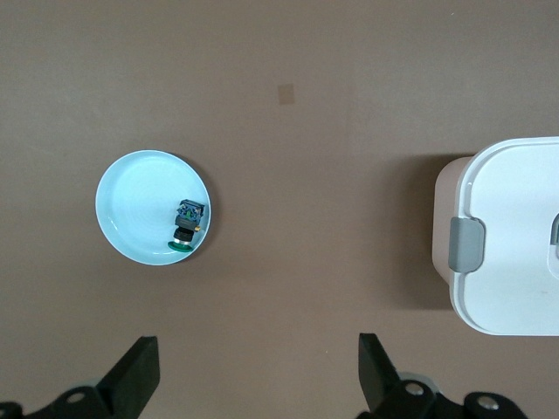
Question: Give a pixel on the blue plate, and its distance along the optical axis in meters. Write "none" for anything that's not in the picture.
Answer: (136, 201), 0.549 m

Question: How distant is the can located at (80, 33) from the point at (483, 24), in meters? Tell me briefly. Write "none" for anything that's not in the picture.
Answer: none

